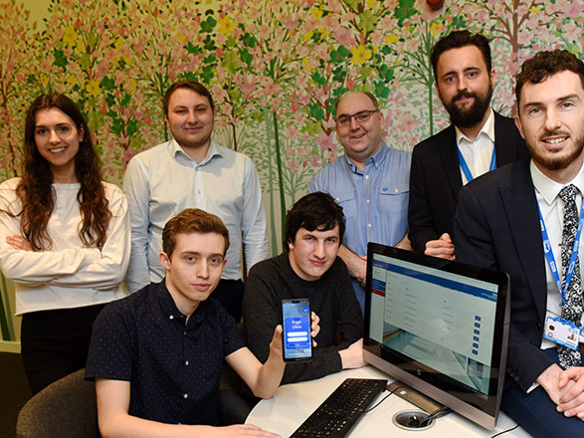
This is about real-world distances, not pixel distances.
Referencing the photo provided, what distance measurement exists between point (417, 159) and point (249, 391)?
131 cm

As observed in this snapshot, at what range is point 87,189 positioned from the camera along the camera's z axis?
2.47 m

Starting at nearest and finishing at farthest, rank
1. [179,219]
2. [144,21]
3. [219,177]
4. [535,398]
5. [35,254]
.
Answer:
1. [535,398]
2. [179,219]
3. [35,254]
4. [219,177]
5. [144,21]

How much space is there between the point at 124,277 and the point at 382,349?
1.49 m

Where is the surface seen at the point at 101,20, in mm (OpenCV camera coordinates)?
(-1461, -1534, 3944)

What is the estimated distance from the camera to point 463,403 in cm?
140

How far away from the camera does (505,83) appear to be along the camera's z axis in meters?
3.07

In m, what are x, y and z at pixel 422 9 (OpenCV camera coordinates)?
(0.84, -1.35, 3.14)

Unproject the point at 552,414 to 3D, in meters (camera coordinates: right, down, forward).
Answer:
(0.73, 0.55, 1.34)

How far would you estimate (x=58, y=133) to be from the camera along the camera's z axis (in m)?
2.42

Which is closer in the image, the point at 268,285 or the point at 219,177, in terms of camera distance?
the point at 268,285

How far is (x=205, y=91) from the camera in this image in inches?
109

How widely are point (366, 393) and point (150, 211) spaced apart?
5.66 feet

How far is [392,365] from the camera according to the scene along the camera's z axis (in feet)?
5.47

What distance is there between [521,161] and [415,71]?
1.69 meters

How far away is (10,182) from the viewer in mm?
2518

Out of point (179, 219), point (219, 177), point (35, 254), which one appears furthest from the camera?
point (219, 177)

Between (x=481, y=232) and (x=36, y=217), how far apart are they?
1957 mm

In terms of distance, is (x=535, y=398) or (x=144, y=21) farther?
(x=144, y=21)

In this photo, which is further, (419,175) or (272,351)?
(419,175)

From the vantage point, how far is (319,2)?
3.35 metres

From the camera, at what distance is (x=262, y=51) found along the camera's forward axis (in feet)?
11.7

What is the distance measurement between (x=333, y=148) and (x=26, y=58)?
107 inches
